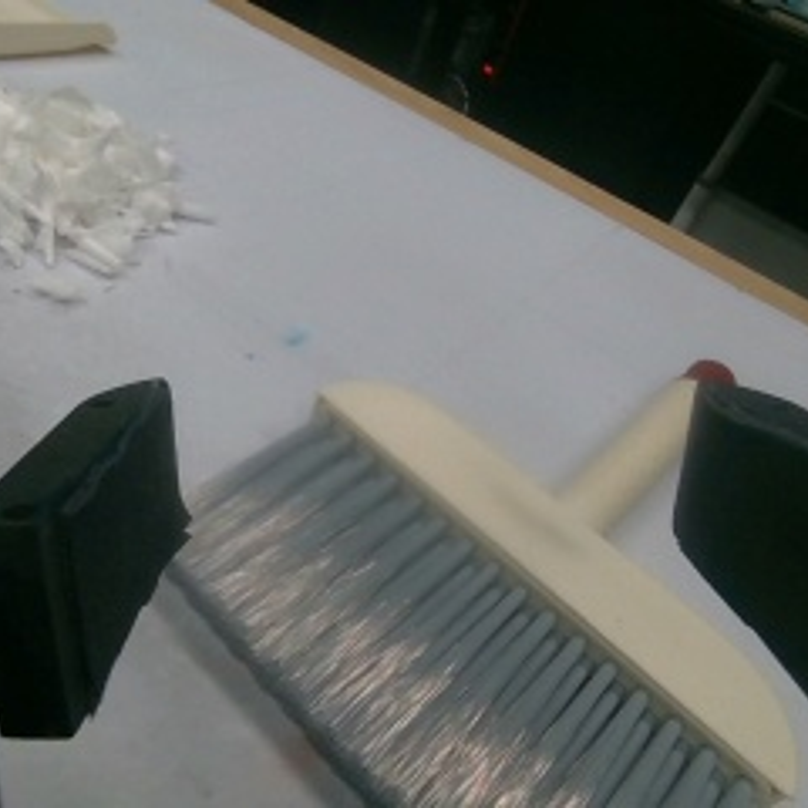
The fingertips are 0.096m off the tabletop.
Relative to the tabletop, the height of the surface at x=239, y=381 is 0.000m.
